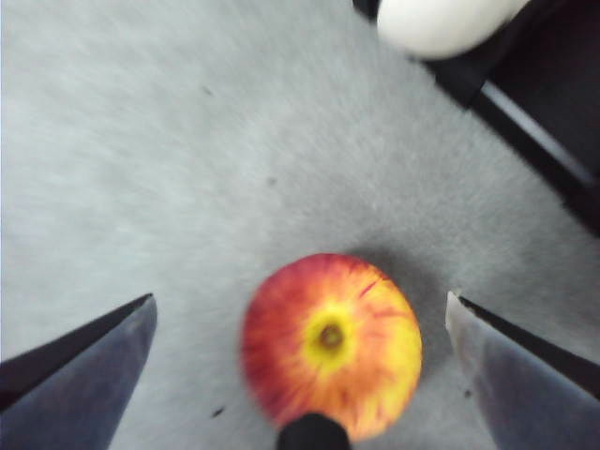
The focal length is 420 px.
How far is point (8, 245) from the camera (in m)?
0.257
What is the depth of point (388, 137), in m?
0.227
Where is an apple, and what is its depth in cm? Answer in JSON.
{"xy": [332, 335], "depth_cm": 15.0}
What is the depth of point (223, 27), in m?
0.261
